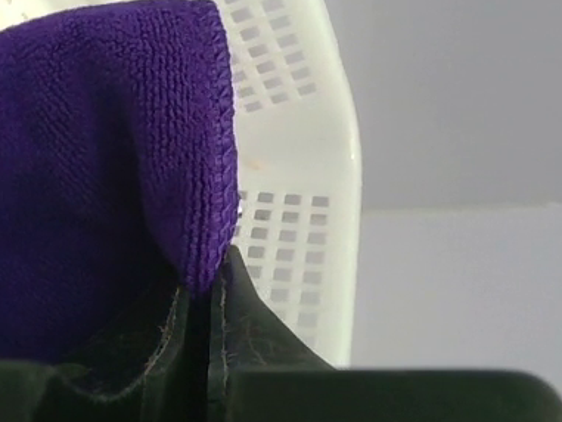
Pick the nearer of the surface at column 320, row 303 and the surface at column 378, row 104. The surface at column 320, row 303
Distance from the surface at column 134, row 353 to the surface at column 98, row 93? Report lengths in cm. 6.3cm
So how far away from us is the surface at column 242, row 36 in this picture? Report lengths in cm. 25.2cm
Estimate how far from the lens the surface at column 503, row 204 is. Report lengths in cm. 37.8cm
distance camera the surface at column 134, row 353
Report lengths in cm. 8.1cm
